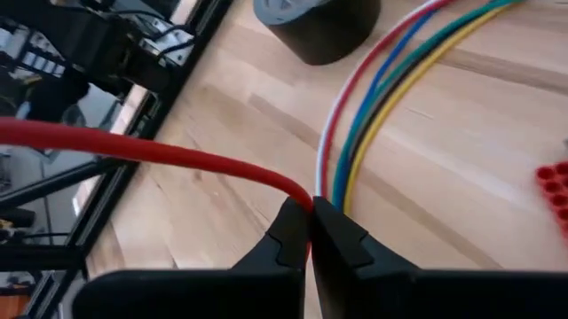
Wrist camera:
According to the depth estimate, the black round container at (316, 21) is 24.3cm from the camera.
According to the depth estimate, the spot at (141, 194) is 46.4cm from the camera.
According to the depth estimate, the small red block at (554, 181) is 16.1cm from the camera.
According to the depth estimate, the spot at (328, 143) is 27.3cm from the camera.
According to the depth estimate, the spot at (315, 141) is 28.6cm from the camera.
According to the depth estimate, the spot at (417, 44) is 24.6cm from the camera.
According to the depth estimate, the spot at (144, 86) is 44.2cm from the camera.
